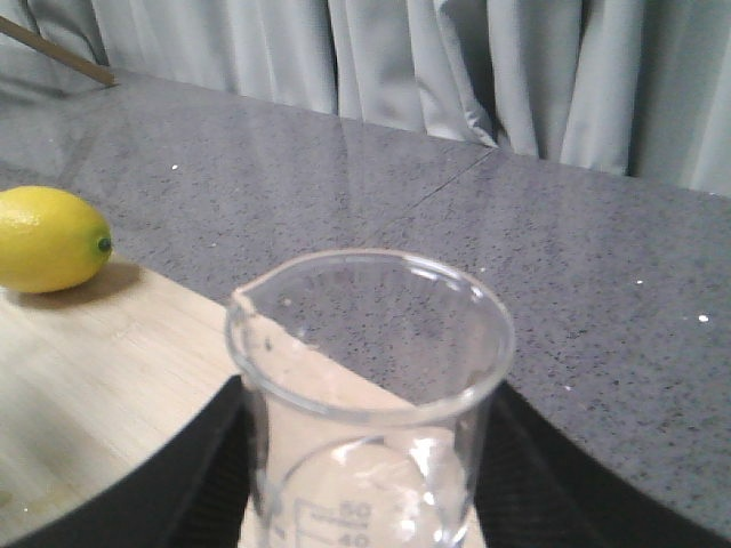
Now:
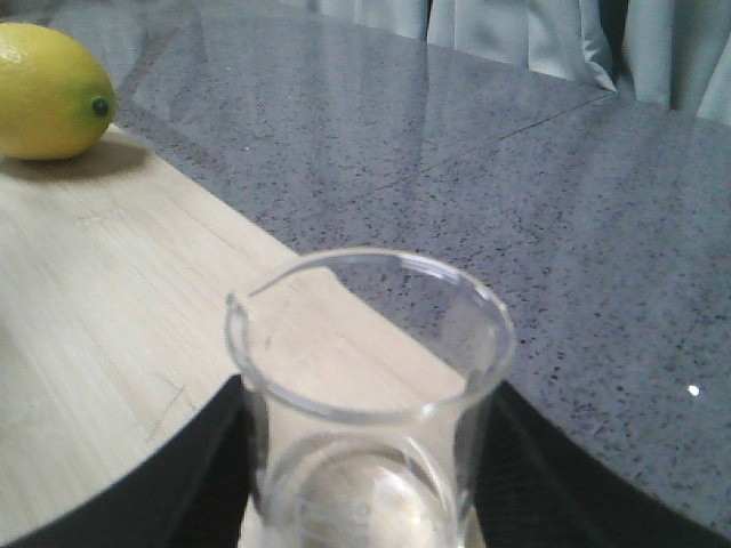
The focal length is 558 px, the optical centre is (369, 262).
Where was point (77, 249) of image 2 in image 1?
[115, 362]
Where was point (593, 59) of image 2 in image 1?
[475, 125]
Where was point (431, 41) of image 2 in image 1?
[343, 115]
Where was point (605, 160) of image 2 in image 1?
[495, 213]
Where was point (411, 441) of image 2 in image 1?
moved
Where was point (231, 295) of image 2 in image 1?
hidden
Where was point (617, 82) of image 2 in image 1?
[497, 139]
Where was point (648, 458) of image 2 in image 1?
hidden
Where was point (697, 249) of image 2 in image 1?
[564, 280]
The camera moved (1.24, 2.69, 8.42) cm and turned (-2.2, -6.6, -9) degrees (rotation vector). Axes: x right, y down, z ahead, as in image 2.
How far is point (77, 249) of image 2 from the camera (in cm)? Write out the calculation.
In image 1: (115, 362)
Lens distortion: small
With the camera's turn undone = (115, 362) rotated by (2.2, 6.6, 9) degrees = (180, 302)
Parallax in x = 180 − 77 = 103 px
Pixels from centre = 180 − 369 = -189 px
Depth = (focal length × move right − pixels from centre × move ahead) / parallax = (558 × 1.24 − (-189) × 8.42) / 103 = (691.92 − (-1591.38)) / 103 = 2283.3 / 103 = 22.2 cm
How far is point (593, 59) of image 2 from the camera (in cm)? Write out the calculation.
In image 1: (475, 125)
Lens distortion: small
With the camera's turn undone = (475, 125) rotated by (2.2, 6.6, 9) degrees = (568, 122)
Parallax in y = 122 − 59 = 63 px
Pixels from centre = 122 − 262 = -140 px
Depth = (focal length × move down − pixels from centre × move ahead) / parallax = (558 × 2.69 − (-140) × 8.42) / 63 = (1501.02 − (-1178.8)) / 63 = 2679.82 / 63 = 42.5 cm
